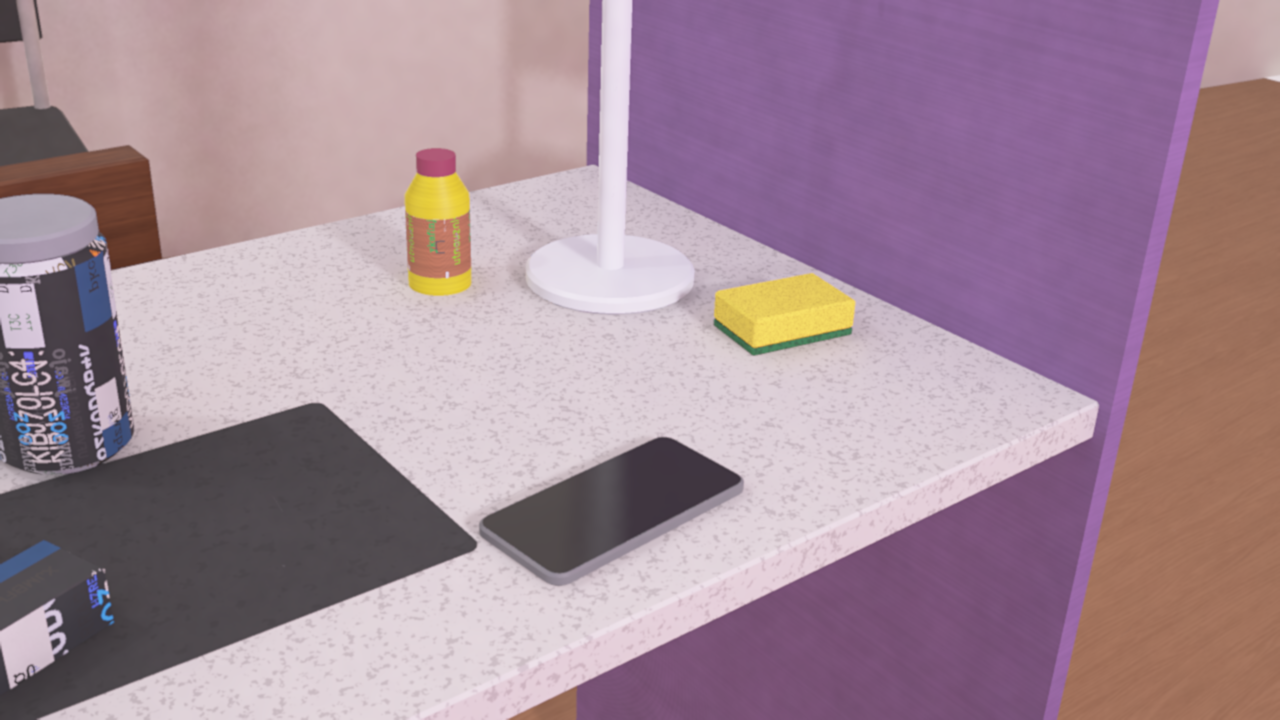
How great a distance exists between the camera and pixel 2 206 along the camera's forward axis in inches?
31.02

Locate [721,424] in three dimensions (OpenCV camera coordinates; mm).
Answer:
(54, 42, 899)

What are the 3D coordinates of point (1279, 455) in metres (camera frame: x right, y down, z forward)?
(1.157, 0.173, 2.476)

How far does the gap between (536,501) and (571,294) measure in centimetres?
28.0

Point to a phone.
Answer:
(609,509)

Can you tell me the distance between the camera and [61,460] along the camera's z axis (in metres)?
0.806

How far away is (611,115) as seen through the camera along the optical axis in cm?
102.7

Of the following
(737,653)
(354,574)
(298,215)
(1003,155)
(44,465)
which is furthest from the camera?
(298,215)

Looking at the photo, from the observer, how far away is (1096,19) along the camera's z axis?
87.0 cm

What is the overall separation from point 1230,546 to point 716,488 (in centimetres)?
168.0

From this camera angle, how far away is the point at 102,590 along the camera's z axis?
682 mm

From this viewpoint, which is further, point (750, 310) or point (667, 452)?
point (750, 310)

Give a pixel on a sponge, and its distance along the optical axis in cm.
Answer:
(783, 313), 98.8 cm

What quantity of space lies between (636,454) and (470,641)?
0.193m

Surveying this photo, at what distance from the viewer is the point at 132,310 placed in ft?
3.347

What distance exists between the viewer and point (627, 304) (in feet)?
3.404

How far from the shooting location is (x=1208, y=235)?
3.445 metres

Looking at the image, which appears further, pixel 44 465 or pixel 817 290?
pixel 817 290

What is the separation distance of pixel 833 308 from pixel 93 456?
51.4 cm
